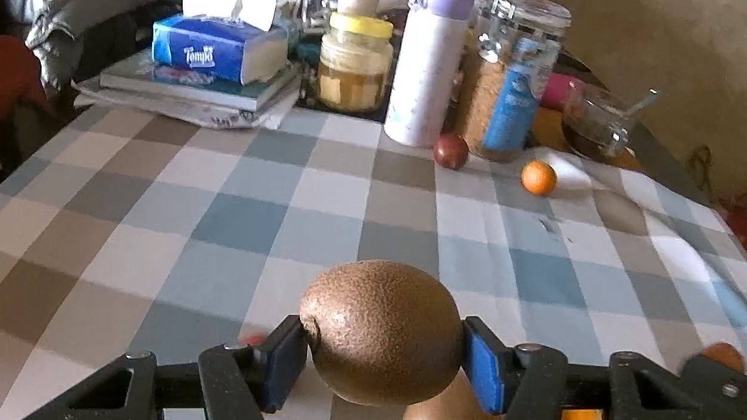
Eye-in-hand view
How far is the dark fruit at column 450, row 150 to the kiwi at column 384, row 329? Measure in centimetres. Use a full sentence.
The distance separating the dark fruit at column 450, row 150 and the kiwi at column 384, row 329 is roughly 34.6 cm.
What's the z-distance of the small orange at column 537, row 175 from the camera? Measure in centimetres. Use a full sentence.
From where the picture was taken, the small orange at column 537, row 175 is about 44.4 cm away.
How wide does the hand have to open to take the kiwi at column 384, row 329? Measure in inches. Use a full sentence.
To grasp the kiwi at column 384, row 329, the gripper must open about 1.7 in.
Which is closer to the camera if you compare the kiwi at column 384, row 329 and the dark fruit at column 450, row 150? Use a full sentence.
Of the kiwi at column 384, row 329 and the dark fruit at column 450, row 150, the one in front from the camera's view is the kiwi.
